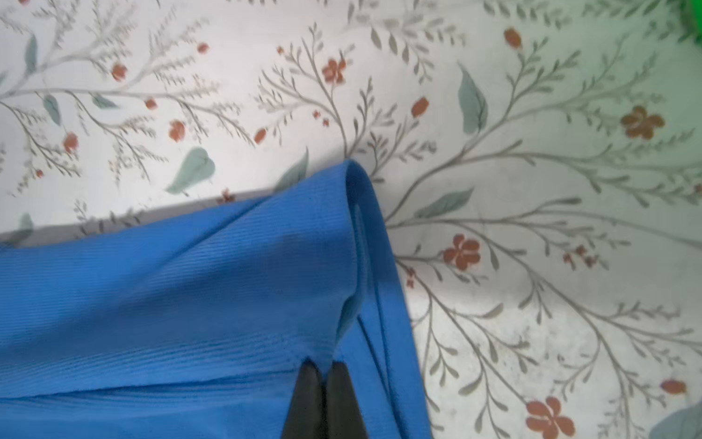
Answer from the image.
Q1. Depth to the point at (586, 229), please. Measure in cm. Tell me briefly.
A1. Roughly 14.6 cm from the viewpoint.

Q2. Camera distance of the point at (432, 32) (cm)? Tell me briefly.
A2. Somewhere near 15.3 cm.

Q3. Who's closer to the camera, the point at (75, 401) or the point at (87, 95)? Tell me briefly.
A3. The point at (75, 401) sits closer.

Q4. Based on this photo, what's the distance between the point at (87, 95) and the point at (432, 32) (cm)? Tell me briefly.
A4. I get 20.8 cm.

